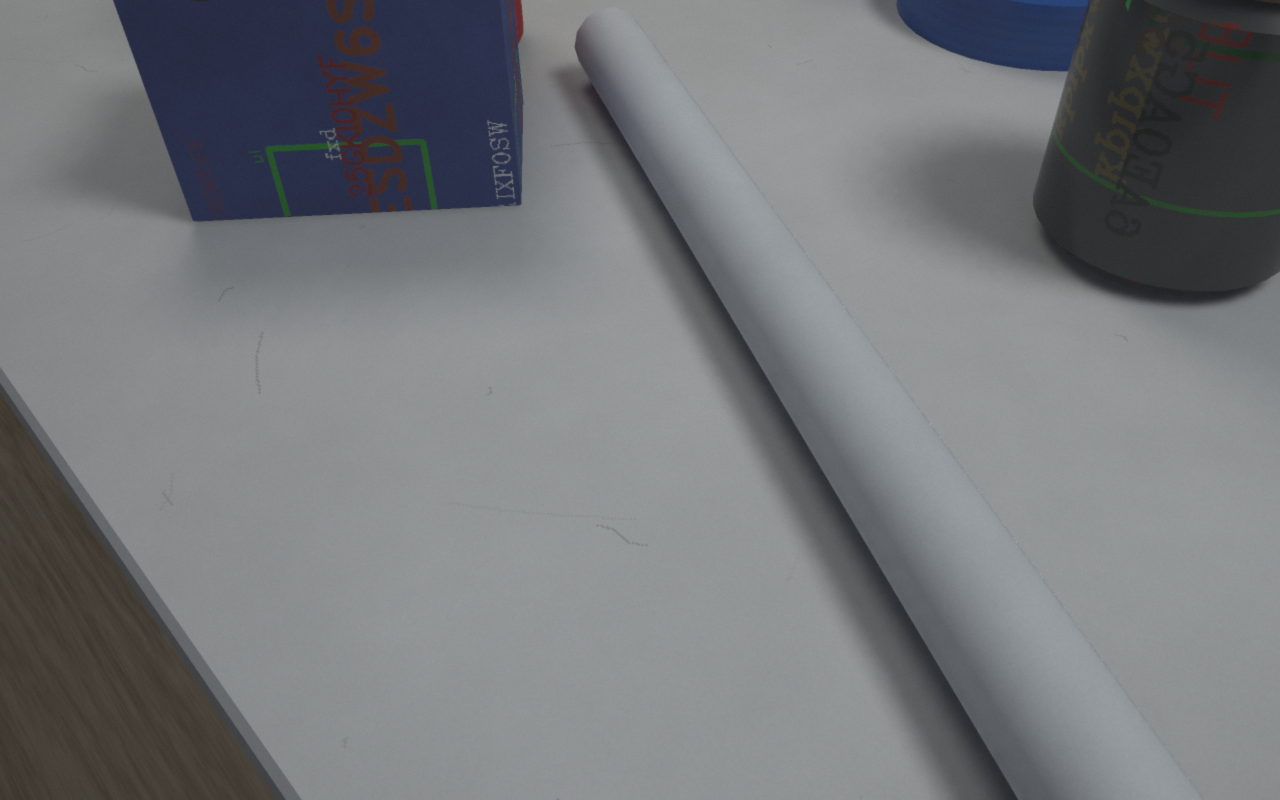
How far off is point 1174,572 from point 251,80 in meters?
0.261

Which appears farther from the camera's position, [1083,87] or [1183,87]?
[1083,87]

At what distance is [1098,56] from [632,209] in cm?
13.4

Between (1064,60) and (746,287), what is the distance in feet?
0.656

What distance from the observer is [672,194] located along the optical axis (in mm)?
297

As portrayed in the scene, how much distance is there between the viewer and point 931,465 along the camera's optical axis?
0.209m

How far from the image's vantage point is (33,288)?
296 millimetres

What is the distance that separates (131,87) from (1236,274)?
14.47 inches

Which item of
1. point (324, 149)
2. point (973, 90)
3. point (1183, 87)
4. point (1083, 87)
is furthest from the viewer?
point (973, 90)

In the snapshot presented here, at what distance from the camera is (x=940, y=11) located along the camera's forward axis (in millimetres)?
392

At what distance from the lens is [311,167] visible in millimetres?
309

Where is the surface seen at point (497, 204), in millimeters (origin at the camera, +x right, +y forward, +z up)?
(-44, 322, 60)

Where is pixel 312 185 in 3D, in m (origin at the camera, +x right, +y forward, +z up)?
(-0.098, 0.313, 0.064)

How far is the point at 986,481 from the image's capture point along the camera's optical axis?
9.42 inches

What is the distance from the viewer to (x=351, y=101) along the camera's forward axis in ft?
0.970

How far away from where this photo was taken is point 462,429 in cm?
25.3

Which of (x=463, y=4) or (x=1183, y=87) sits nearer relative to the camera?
(x=1183, y=87)

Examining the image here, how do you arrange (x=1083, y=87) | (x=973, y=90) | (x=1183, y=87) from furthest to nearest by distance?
(x=973, y=90), (x=1083, y=87), (x=1183, y=87)

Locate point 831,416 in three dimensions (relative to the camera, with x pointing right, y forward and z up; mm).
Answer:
(41, 225, -4)

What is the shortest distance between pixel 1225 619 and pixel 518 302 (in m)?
0.184

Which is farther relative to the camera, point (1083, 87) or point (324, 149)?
point (324, 149)

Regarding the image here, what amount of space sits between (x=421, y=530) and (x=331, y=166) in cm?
13.2

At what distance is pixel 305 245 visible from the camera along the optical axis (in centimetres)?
31.0
